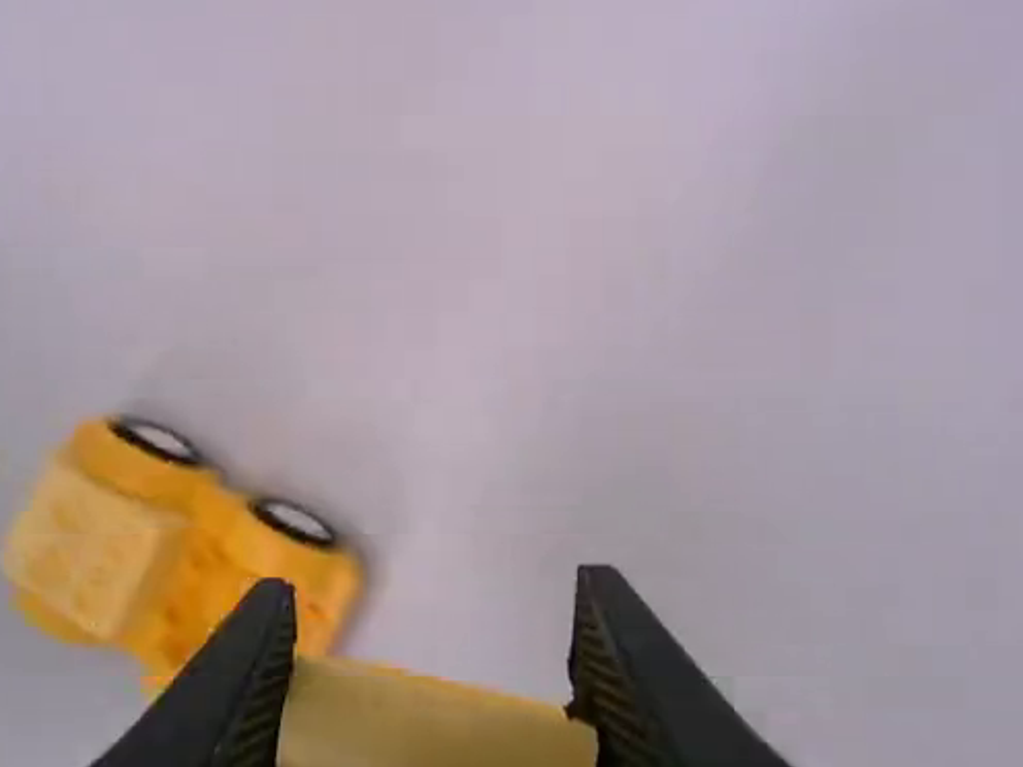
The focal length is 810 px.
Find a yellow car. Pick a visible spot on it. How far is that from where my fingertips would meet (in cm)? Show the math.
Where the fingertips would meet: at (445, 619), depth ~ 9.5 cm
Yellow car: at (133, 551), depth ~ 20.4 cm
Forward = object depth - fingertip depth = 20.4 - 9.5 = 10.9 cm
Right of the fingertips ~ -7.8 cm
Down from the fingertips ~ 2.3 cm
Distance = sqrt(forward**2 + right**2 + down**2) = sqrt(10.9**2 + (-7.8)**2 + 2.3**2) = 13.6 cm
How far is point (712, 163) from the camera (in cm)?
22.7
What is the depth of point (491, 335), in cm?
23.3
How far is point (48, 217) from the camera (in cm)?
26.7
